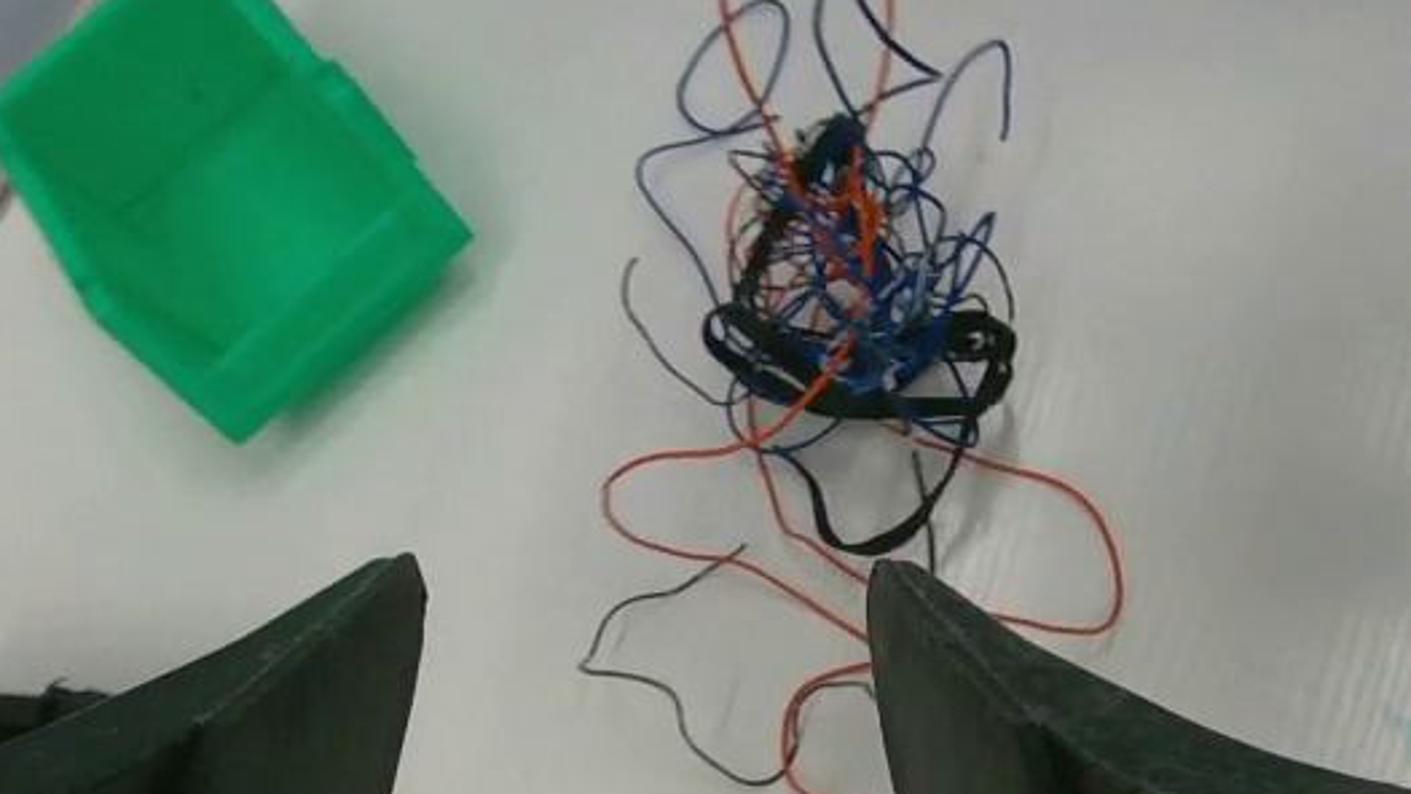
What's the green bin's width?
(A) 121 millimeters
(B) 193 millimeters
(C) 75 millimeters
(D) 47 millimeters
(A)
